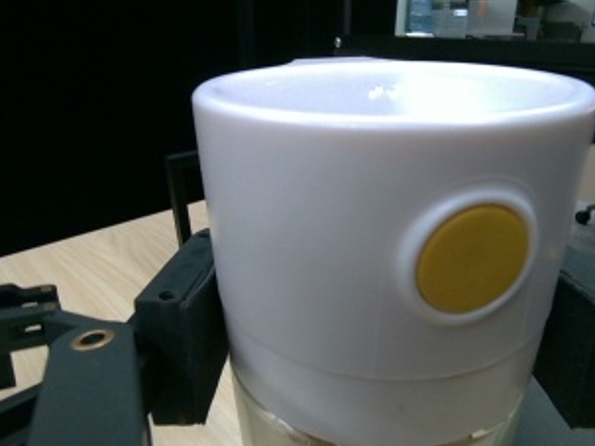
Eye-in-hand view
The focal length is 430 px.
Need depth of the surface at (266, 8) from the camera.
129.9 centimeters.
Need depth of the surface at (38, 376) from the camera.
32.7 centimeters.
Need depth of the surface at (458, 372) from the camera.
6.2 centimeters.
Need depth of the surface at (213, 120) from the camera.
5.7 centimeters.
Need depth of the surface at (338, 368) from the camera.
6.2 centimeters.
Need depth of the surface at (224, 278) from the camera.
7.0 centimeters.
